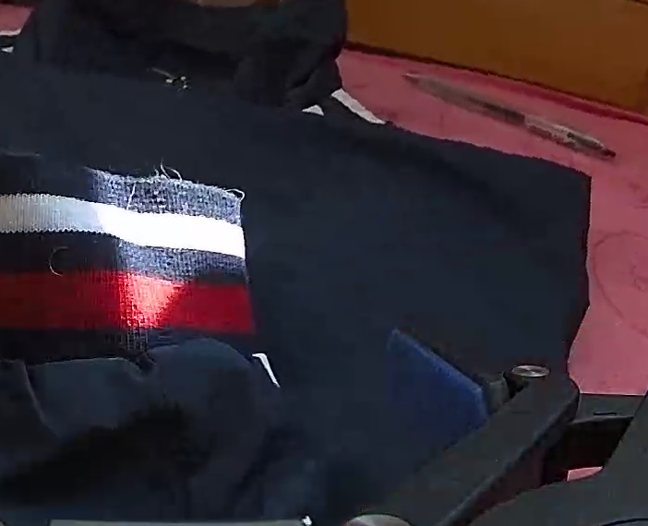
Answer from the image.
[request] Tell me the distance from the viewpoint to the spot at (x=218, y=117).
[reply] about 28.2 centimetres
[request] Depth ordering question: the spot at (x=302, y=166) in front of the spot at (x=390, y=95) relative to the camera? Answer yes or no.
[reply] yes
[request] Which one is closer to the lens, the spot at (x=293, y=47) or the spot at (x=526, y=136), in this image?
[reply] the spot at (x=293, y=47)
[request] the spot at (x=290, y=46) vs the spot at (x=515, y=246), which is further away
[reply] the spot at (x=290, y=46)
[request] Report the point-to-point distance between the spot at (x=526, y=136) and the spot at (x=293, y=47).
[reply] about 14.5 centimetres
[request] Compute the norm of the vector from the spot at (x=290, y=46) to the spot at (x=390, y=95).
[reply] about 9.0 centimetres
[request] In three-dimensional space, how far apart are the spot at (x=515, y=246) and the spot at (x=218, y=117)?
[reply] about 13.2 centimetres
